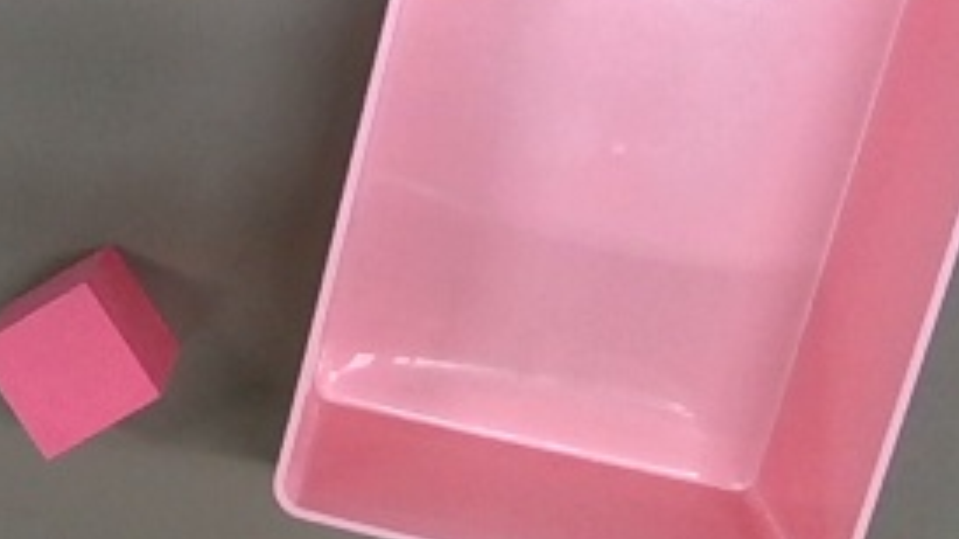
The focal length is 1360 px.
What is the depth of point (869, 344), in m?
0.570
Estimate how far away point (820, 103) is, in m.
0.610
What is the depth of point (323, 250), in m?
0.630
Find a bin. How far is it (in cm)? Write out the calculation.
Position in the image: (666, 222)
Edges: (360, 112), (956, 255)
Apparent span = √((956 − 360)² + (255 − 112)²) = 613 px
Physical span ≈ 25.5 cm
Depth = focal length × physical span / apparent span = 1360 × 25.5 / 613 = 56.6 cm
